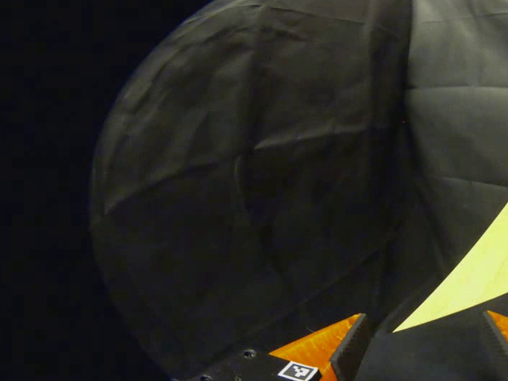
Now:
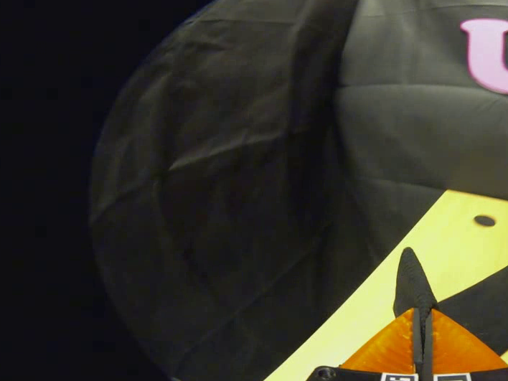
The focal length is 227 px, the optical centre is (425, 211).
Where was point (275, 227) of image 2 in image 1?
[353, 217]
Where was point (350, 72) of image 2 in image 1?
[419, 75]
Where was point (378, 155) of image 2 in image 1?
[451, 154]
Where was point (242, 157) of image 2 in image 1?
[326, 145]
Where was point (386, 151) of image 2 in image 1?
[459, 150]
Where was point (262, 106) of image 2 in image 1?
[345, 99]
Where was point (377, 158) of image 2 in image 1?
[450, 157]
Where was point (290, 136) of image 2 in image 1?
[371, 131]
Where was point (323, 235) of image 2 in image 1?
[394, 230]
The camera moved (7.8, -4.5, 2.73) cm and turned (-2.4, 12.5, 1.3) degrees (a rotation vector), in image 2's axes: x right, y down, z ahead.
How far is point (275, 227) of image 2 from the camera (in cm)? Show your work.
Same point in image 1: (353, 217)
Lens distortion: too large to triangulate
Depth ≈ 49.3 cm
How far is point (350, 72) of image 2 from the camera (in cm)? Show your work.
Same point in image 1: (419, 75)
Lens distortion: too large to triangulate
Depth ≈ 62.2 cm
